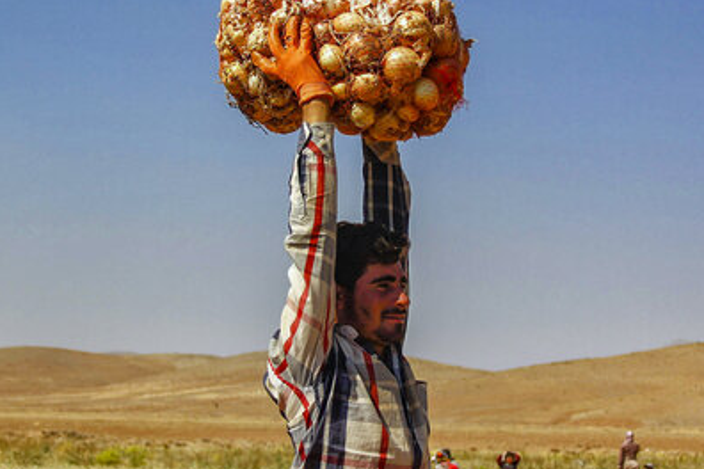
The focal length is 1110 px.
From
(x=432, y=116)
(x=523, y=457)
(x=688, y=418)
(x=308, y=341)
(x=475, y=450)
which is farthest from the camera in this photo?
(x=688, y=418)

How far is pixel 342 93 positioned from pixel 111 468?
70.1ft

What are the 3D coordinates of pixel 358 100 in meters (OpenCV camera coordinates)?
(0.02, -0.44, 3.64)

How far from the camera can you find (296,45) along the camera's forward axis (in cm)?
358

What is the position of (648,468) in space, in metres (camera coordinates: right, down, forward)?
(5.70, 4.50, 21.11)

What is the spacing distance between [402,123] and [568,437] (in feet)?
163

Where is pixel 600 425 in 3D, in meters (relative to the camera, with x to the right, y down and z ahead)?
(14.93, 11.50, 66.17)

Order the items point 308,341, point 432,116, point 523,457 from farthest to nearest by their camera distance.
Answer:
point 523,457 > point 432,116 > point 308,341

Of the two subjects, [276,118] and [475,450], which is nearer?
[276,118]

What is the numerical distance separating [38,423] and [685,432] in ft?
108

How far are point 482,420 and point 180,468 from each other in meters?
51.1

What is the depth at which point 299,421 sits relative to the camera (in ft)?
10.5

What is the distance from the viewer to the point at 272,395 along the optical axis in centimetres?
324

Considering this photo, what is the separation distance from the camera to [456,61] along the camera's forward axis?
3.86m

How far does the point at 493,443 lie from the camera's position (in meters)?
46.4

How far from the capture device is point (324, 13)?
3708 mm

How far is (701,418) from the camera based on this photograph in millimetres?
65105

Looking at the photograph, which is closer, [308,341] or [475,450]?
[308,341]

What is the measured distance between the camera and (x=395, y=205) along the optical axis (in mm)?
3933

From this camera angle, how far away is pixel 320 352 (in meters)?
3.14

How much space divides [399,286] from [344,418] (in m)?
0.52

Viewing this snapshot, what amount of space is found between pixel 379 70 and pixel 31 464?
860 inches

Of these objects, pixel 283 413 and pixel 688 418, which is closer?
pixel 283 413
